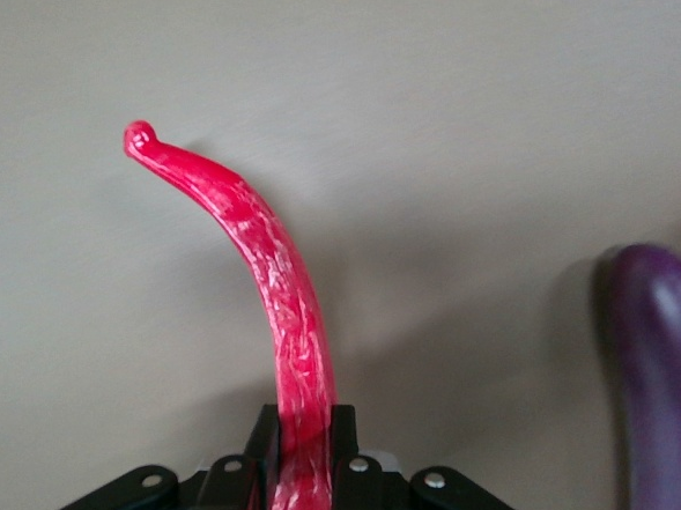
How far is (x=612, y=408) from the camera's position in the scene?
0.648ft

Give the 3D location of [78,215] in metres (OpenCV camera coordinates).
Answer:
(-0.107, -0.016, 0.181)

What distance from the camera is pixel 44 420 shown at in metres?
0.19

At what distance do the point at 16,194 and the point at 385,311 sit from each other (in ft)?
0.52

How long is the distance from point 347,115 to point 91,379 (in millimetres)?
155

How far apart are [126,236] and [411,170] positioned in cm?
12.0

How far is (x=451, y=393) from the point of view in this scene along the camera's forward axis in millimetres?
194

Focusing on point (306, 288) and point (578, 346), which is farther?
point (578, 346)

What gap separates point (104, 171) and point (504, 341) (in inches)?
7.13

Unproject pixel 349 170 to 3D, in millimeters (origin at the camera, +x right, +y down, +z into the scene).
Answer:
(4, -34, 183)

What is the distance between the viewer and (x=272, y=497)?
0.461 feet

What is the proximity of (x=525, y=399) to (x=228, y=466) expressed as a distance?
13.7 cm

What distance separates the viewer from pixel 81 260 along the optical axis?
7.20 inches

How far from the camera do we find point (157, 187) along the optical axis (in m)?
0.18

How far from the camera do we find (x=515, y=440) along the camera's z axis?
0.20 meters

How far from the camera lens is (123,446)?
192 mm

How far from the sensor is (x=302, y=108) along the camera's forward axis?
180 millimetres

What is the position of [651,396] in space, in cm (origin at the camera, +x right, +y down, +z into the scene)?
(12.3, 5.6, 17.6)

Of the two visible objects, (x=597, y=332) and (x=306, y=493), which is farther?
(x=597, y=332)

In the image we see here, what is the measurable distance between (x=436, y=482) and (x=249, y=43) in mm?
166

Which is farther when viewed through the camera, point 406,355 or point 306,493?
point 406,355
